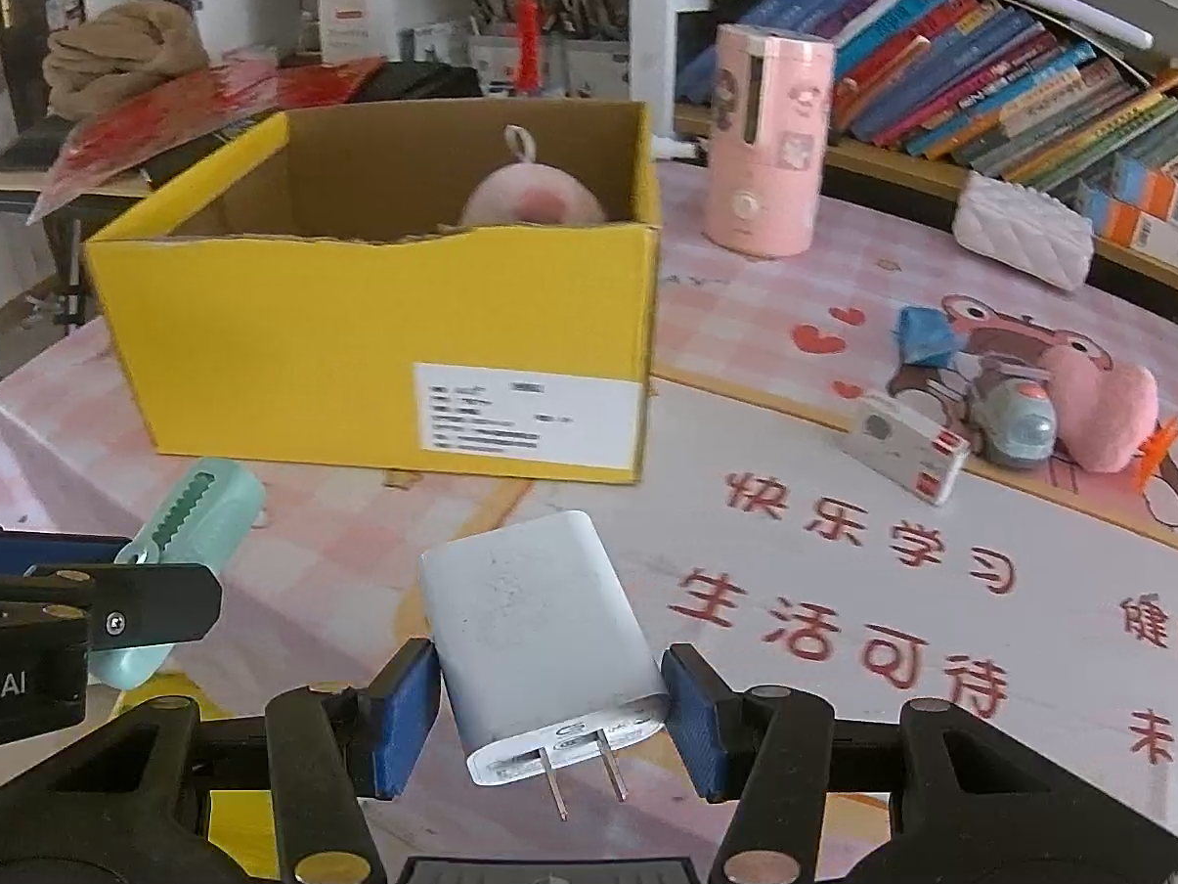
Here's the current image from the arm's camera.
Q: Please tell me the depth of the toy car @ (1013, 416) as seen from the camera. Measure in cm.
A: 30.1 cm
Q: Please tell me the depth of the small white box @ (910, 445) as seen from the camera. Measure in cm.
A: 29.6 cm
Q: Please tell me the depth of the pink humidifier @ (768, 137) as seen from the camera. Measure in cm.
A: 42.9 cm
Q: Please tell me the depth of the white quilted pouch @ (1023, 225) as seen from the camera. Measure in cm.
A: 46.6 cm
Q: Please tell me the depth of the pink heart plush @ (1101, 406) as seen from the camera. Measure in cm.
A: 29.2 cm
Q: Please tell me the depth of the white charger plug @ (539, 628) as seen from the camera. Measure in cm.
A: 13.7 cm
